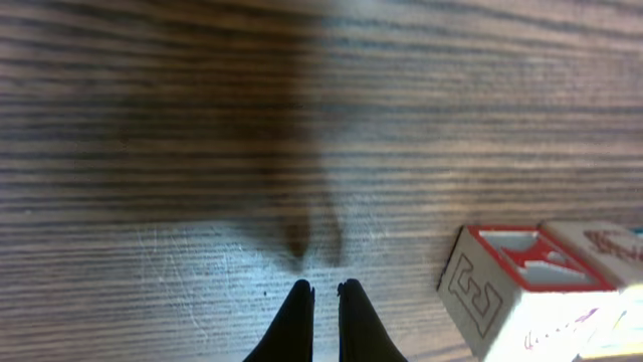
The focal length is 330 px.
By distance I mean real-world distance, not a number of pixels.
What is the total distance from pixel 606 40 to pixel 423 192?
0.200 feet

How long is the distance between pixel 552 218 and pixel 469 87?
0.201 ft

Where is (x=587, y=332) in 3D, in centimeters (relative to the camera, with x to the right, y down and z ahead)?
(7.5, 4.3, 9.1)

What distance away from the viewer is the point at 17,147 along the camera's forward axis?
0.07 m

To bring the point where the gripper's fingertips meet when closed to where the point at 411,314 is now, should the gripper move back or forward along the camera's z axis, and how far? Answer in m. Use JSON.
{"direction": "forward", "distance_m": 0.027}

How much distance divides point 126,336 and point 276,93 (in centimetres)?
9.2

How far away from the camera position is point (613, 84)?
0.09 metres

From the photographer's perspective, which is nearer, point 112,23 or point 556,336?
point 112,23

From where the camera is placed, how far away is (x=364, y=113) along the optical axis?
83 millimetres

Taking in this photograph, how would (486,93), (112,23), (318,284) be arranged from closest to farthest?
(112,23), (486,93), (318,284)

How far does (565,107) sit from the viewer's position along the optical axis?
0.09m

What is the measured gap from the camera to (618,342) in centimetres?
9.7

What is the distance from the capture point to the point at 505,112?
8.9 centimetres

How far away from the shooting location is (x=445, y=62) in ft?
0.26

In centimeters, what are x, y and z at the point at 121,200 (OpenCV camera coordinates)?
(-5.2, 0.5, 8.3)

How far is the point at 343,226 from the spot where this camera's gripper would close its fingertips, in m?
0.02

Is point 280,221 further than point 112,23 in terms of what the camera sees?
Yes

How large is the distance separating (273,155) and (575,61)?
84mm

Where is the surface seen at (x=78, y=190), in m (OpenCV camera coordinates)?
(-0.061, 0.002, 0.080)

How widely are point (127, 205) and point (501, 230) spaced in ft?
0.37

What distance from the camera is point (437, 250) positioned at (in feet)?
0.36

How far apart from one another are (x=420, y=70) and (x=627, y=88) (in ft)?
0.21

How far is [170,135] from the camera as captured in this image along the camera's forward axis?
0.255ft

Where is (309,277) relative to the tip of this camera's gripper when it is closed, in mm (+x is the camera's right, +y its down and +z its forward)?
(-3, -3, 10)

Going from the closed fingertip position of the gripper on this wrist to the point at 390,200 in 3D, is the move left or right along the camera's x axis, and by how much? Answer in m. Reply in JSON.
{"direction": "right", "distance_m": 0.021}

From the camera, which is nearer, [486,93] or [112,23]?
[112,23]

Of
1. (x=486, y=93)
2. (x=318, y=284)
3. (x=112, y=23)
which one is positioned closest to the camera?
(x=112, y=23)
